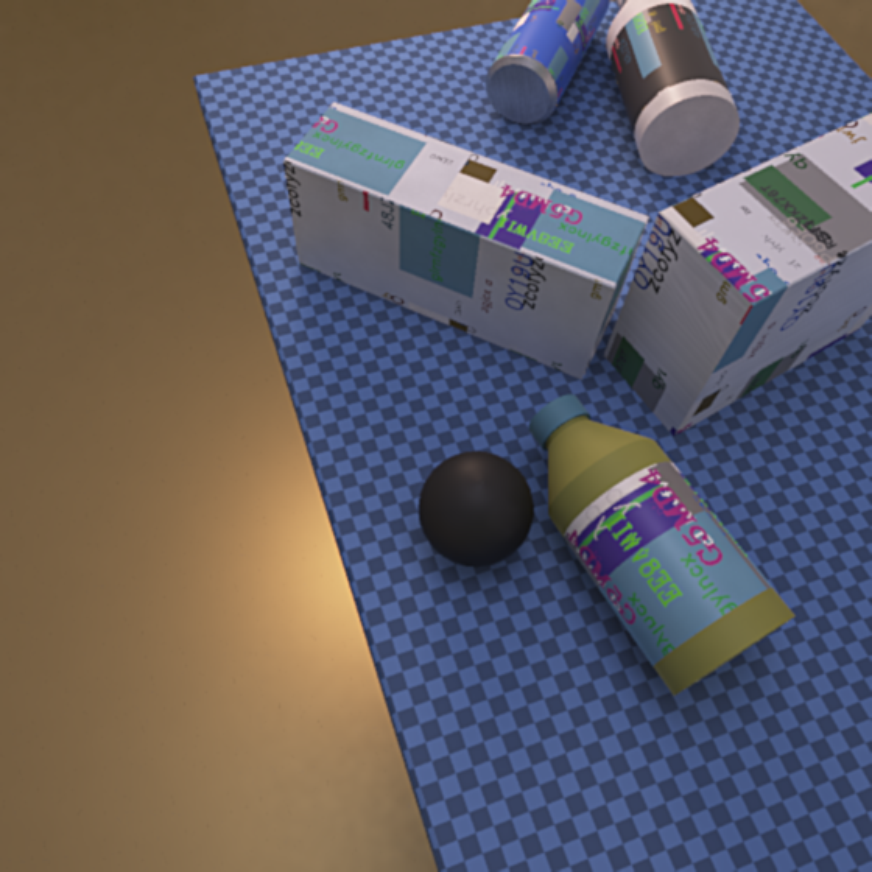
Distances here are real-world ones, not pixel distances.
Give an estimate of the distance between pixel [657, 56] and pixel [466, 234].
About 227 millimeters.
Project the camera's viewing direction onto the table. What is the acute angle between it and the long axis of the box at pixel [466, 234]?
About 68°.
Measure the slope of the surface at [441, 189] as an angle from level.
About 0°.
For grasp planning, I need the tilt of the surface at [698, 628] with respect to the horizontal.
About 35°.
